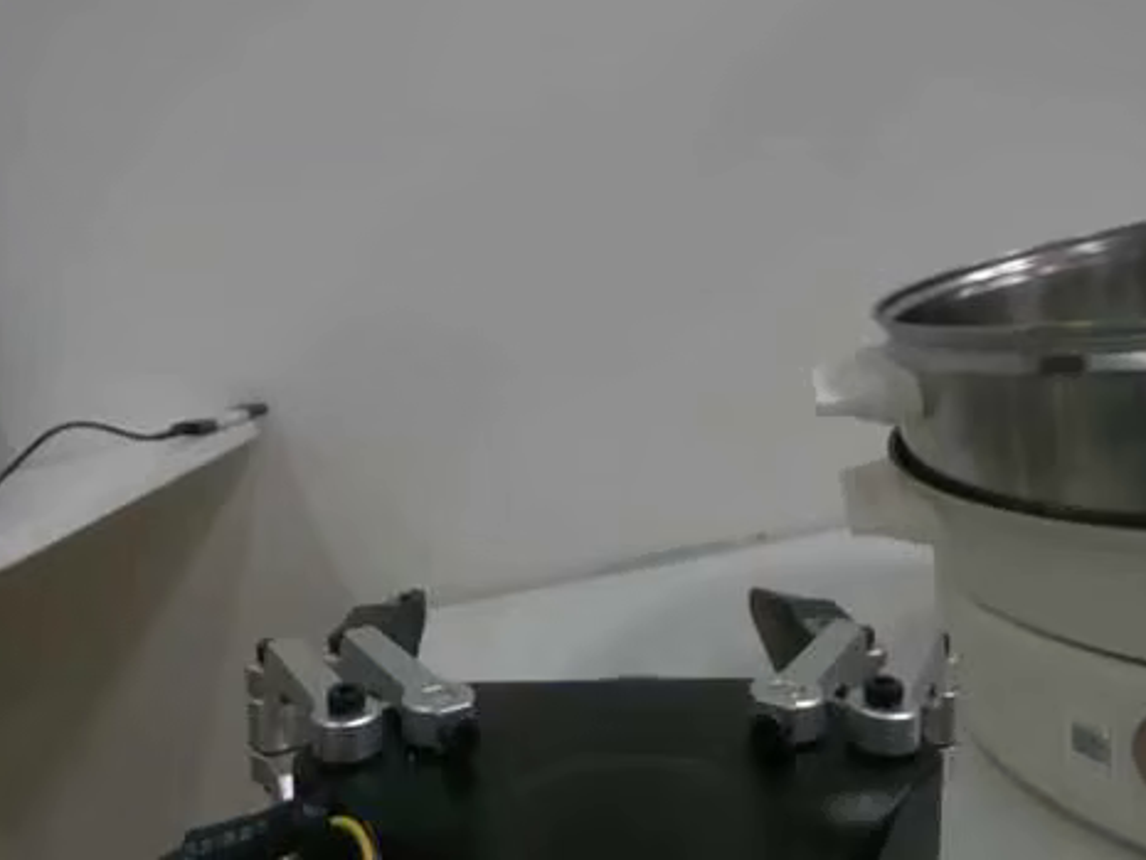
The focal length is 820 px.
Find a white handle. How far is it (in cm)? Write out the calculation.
Position in the image: (866, 388)
Opposite edges: (814, 384), (918, 384)
Size in the image = 918 − 814 = 104 px
Real size ≈ 4.7 cm
Distance = focal length × real size ÷ size in the image = 820 × 4.7 ÷ 104 = 37.1 cm
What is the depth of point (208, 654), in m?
0.789
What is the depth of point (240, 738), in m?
0.806
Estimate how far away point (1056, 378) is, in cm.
28.1
